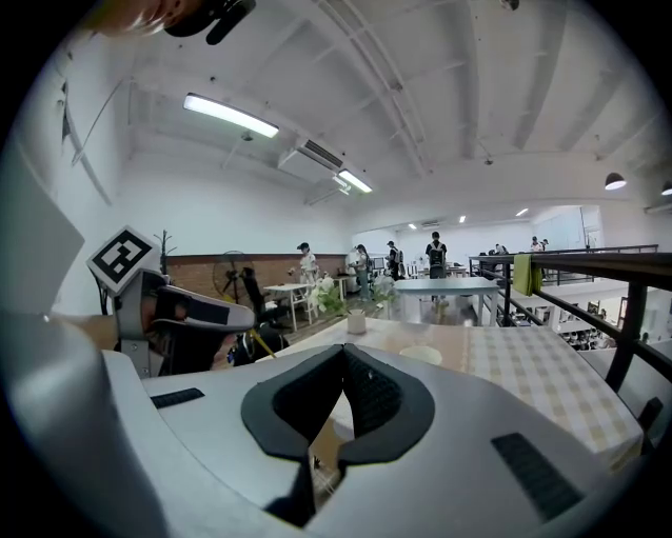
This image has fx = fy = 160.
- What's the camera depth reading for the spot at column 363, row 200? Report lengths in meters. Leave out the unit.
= 4.81
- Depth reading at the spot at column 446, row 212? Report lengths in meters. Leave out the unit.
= 3.47
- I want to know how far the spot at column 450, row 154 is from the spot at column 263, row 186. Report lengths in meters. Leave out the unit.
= 4.37
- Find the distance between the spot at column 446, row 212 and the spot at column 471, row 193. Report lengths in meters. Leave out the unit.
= 0.83
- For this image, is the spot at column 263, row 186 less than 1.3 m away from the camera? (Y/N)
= N
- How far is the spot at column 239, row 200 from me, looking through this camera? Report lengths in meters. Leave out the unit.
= 2.69
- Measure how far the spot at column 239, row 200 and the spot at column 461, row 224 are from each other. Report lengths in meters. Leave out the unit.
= 6.34
